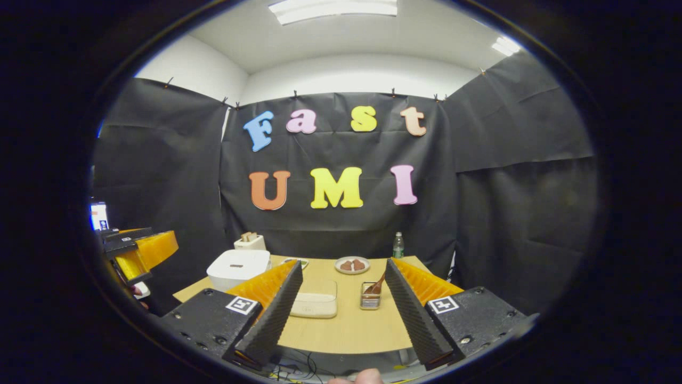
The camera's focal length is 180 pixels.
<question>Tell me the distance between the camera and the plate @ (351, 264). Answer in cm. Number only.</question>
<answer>88.3</answer>
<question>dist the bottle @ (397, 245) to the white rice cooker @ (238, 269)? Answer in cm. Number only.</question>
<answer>76.0</answer>
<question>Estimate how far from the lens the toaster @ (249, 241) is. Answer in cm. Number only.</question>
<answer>84.8</answer>
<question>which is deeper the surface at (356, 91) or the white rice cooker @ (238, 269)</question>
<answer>surface at (356, 91)</answer>
